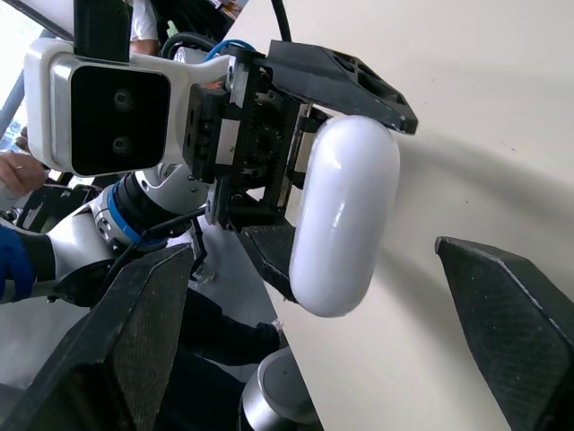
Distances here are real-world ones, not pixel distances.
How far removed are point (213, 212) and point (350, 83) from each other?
3.71 inches

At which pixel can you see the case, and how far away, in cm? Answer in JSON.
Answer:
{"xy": [345, 211], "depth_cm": 7.7}

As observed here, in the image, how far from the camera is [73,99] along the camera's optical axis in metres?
0.120

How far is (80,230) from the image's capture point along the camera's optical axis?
0.282m

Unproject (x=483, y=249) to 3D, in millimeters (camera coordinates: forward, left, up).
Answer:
(83, -47, -8)

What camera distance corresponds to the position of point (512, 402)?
6.8cm

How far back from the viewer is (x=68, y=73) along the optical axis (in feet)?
0.385

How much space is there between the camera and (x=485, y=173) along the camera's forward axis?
0.565 feet

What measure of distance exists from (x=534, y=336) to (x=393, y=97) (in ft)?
0.204

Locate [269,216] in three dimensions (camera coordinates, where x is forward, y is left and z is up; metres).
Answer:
(0.162, 0.008, 0.000)

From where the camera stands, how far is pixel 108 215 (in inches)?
10.95

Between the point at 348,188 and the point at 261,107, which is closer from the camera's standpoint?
the point at 348,188

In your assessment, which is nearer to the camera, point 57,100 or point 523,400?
point 523,400

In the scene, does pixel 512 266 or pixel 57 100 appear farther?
pixel 57 100

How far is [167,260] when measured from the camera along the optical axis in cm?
8.3

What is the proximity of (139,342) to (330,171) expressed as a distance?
5.2cm

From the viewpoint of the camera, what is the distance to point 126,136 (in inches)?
5.58

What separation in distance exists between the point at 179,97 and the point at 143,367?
0.121m
